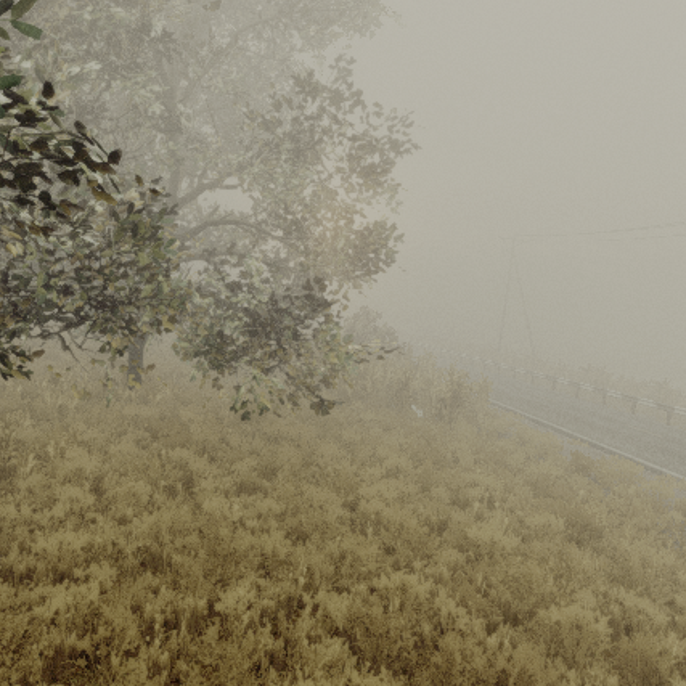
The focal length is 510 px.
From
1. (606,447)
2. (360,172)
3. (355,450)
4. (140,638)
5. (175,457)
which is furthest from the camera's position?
(606,447)

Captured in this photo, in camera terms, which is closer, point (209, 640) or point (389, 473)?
point (209, 640)

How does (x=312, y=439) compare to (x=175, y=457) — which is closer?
(x=175, y=457)

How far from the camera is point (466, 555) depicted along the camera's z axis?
26.4 feet

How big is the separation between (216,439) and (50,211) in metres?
7.54

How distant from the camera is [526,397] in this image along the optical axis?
25.9 meters

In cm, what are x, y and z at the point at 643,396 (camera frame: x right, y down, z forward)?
(1560, 255, 2984)

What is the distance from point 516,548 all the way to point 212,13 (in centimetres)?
1527

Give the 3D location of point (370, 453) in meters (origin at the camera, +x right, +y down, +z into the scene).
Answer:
(0.52, 2.41, 12.08)

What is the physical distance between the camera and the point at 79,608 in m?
4.84

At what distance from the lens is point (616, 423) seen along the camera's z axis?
857 inches

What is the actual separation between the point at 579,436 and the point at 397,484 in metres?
11.1

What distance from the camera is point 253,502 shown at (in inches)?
334

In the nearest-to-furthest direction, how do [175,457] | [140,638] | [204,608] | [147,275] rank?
[140,638] < [204,608] < [147,275] < [175,457]

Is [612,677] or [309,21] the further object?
[309,21]

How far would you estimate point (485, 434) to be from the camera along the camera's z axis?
1660 cm

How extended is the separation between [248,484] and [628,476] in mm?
10244

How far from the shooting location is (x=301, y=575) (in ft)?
20.5

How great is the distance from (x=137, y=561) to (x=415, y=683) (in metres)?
3.30

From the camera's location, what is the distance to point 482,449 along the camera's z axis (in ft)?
47.0

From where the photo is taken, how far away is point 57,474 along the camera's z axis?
7042 millimetres

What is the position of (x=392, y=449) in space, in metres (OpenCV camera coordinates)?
(0.98, 2.22, 11.70)

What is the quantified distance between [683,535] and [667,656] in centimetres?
563
